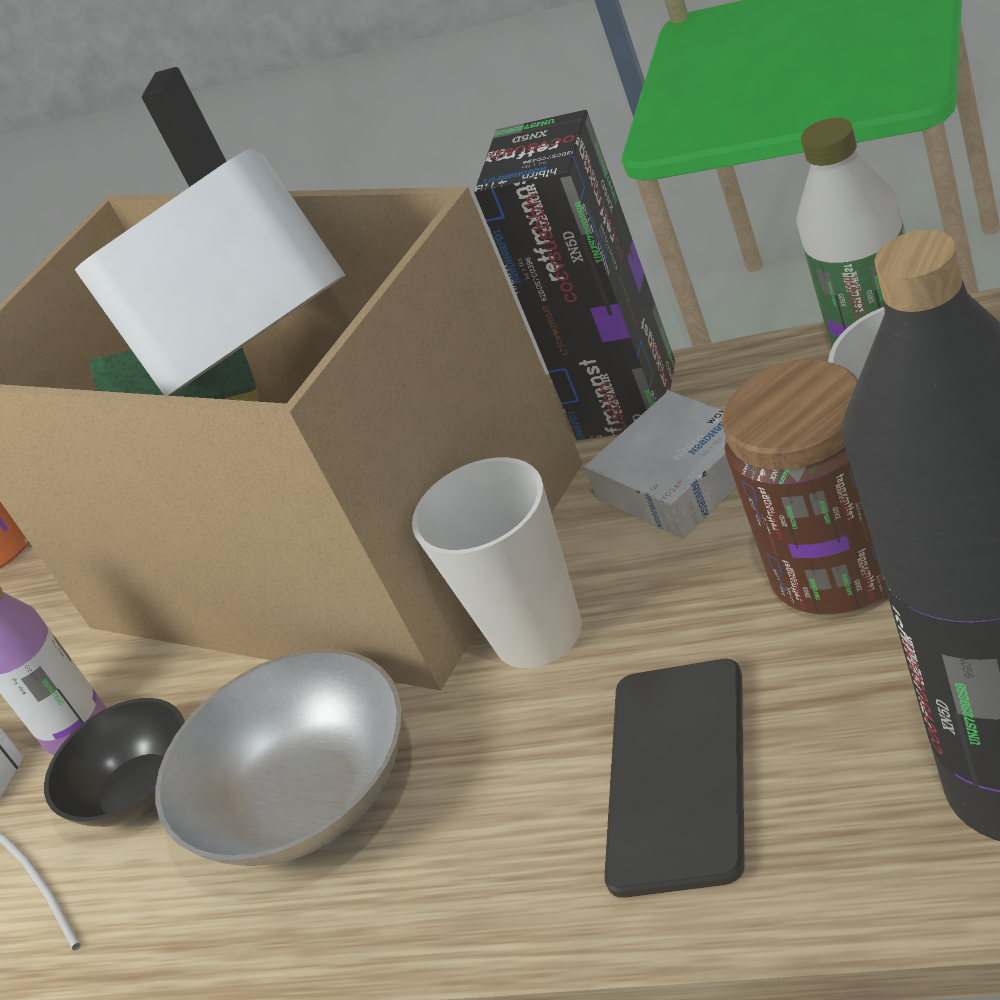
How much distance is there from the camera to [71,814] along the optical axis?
1.013 m

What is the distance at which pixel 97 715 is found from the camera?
105.8 centimetres

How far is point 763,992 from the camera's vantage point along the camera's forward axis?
0.806 meters

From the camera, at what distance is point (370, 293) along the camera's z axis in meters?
1.096

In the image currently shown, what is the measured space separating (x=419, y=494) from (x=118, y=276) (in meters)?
0.210

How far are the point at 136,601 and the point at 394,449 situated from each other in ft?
0.849

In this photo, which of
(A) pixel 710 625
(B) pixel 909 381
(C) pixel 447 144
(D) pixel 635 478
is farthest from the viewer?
(C) pixel 447 144

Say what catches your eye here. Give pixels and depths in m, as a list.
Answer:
- bowl (281, 758): 1.012 m
- bottle (938, 504): 0.667 m

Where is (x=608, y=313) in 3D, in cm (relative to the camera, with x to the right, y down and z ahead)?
(6.8, -11.7, 107.0)

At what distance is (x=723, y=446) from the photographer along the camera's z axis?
3.428ft

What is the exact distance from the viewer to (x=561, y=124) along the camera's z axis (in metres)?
1.050

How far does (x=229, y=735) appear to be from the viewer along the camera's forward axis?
1.015 m

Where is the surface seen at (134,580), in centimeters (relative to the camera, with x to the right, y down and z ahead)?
(-23.5, 5.2, 109.8)

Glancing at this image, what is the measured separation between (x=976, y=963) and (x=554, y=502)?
43.4cm

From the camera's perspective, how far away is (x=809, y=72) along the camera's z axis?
228.6 cm

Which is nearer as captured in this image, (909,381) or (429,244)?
(909,381)

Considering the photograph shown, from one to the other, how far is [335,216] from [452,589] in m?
0.253

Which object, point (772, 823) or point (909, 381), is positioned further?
point (772, 823)
